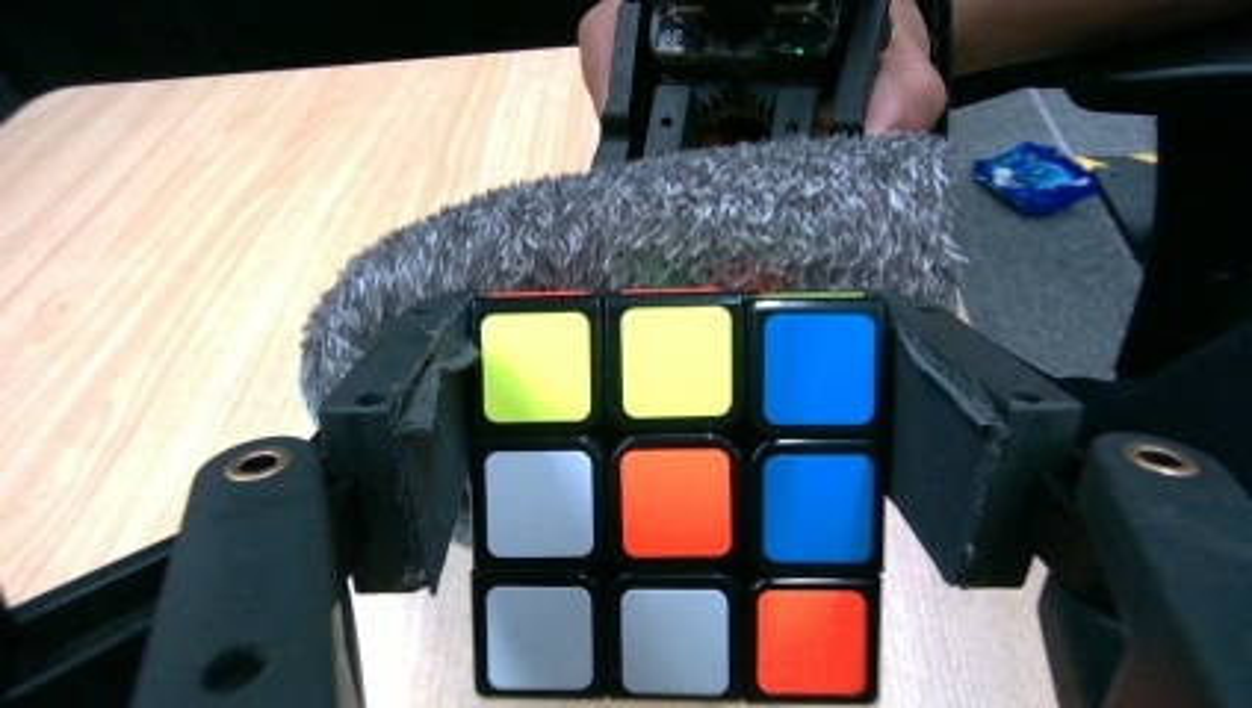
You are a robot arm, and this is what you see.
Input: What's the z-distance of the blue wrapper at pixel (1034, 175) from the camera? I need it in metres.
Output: About 1.359 m
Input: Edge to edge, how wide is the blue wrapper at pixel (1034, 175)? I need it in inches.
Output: About 7.9 in
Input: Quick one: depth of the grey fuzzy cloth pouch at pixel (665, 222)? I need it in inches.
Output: About 4.9 in
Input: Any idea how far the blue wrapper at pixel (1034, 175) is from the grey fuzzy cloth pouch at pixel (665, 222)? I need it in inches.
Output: About 61.2 in
